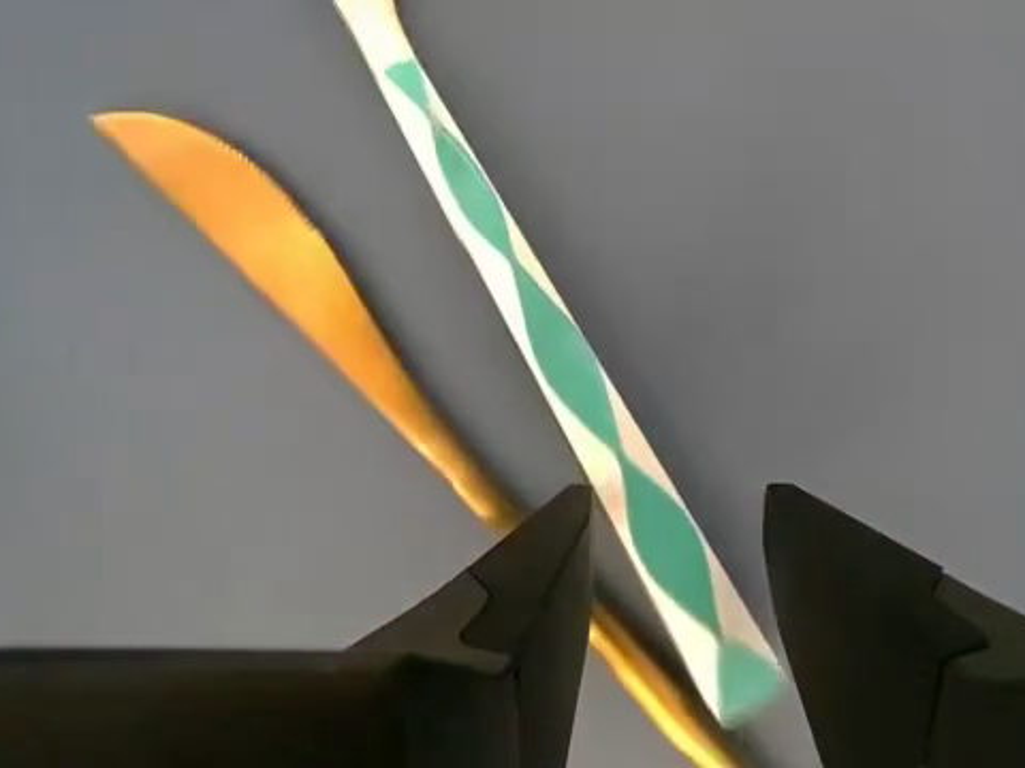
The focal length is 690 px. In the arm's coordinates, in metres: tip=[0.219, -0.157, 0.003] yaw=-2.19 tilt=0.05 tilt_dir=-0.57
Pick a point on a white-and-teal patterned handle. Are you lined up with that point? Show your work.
White-and-teal patterned handle: at (718, 638)
Going straight down, the gripper lands at: (674, 500)
Offset right in the picture ≈ 0.006 m
Offset up in the picture ≈ -0.019 m
Picture right, in the arm's axes = (cos(yaw), sin(yaw)) = (cos(-2.19), sin(-2.19)) = (-0.580, -0.814)
Picture up, in the arm's axes = (-sin(yaw), cos(yaw)) = (0.814, -0.580)
Move = offset right · picture right + offset up · picture up = 0.006 · (-0.580, -0.814) + (-0.019) · (0.814, -0.580) = (-0.019, 0.006) m
New position = tip + move = (0.219, -0.157) + (-0.019, 0.006) = (0.200, -0.151) m
Length of the move = √((-0.019)² + 0.006²) = 0.01992 m
Lined up (within 0.02 m)? 0.01992 < 0.02, so yes
